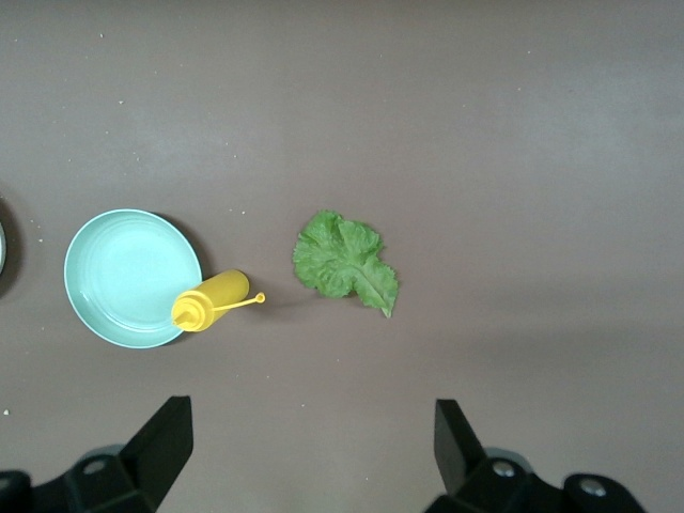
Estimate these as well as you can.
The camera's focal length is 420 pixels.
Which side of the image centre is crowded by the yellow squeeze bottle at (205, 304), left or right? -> left
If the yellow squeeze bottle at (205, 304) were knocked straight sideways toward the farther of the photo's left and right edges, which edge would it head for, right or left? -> right
